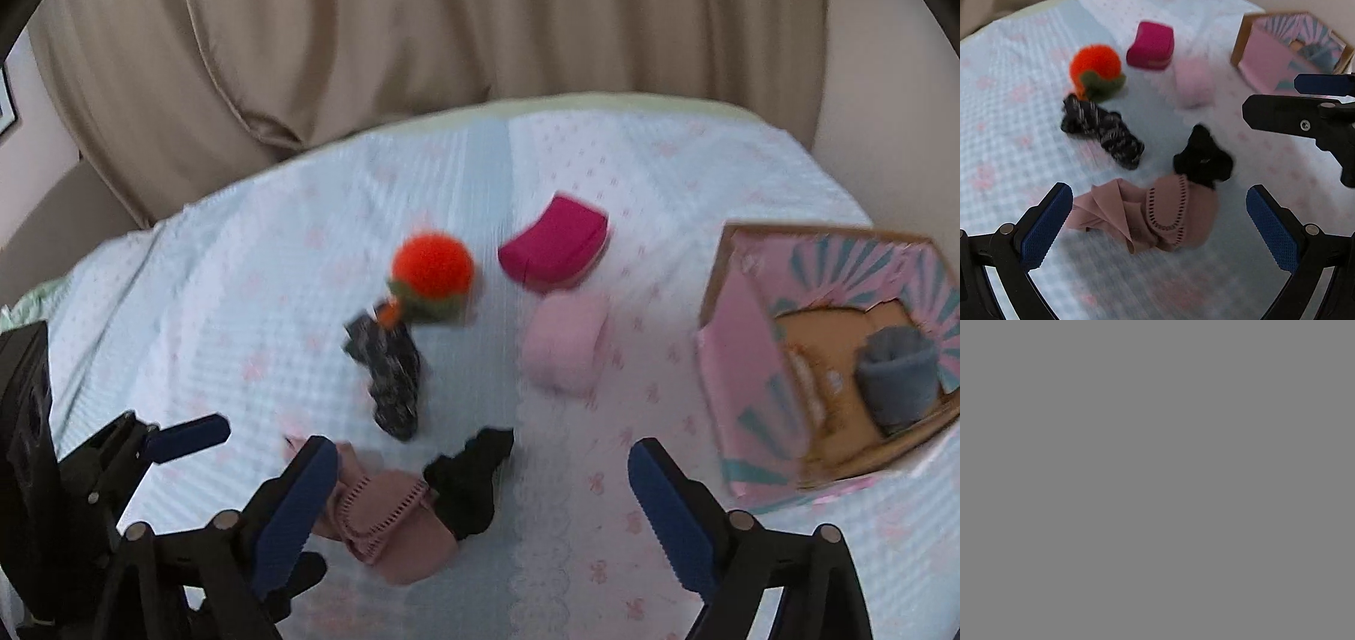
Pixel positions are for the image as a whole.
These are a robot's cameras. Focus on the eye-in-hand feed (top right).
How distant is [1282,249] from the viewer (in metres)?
0.069

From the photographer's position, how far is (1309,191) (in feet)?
0.685

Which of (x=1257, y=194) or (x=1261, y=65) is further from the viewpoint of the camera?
(x=1261, y=65)

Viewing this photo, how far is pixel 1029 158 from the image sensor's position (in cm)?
20.4

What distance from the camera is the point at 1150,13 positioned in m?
0.402

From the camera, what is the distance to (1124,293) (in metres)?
0.151

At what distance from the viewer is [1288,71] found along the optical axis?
0.235m

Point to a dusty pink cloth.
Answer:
(1153,217)

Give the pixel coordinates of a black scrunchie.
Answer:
(1202, 162)

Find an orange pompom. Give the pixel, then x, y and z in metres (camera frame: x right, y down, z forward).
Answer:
[1096, 65], at (-0.079, -0.119, 0.235)

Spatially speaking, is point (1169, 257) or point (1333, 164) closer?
point (1169, 257)

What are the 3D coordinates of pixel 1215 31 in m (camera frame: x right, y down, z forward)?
(0.129, -0.278, 0.377)

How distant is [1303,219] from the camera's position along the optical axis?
19.1cm

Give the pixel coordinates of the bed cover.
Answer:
(975, 156)

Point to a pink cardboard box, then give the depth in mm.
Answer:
(1268,62), 259 mm

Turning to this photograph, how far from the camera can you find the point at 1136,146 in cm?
20.9

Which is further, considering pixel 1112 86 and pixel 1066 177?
pixel 1112 86

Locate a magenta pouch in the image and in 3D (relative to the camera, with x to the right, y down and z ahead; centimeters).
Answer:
(1151, 45), at (-0.9, -16.8, 27.1)

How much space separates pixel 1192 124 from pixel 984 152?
274 mm

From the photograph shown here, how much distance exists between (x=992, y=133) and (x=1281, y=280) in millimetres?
384

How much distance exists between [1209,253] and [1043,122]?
0.777 feet

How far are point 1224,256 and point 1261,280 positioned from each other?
0.050 meters

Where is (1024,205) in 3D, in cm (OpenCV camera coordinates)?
(-13.5, 5.2, 17.8)
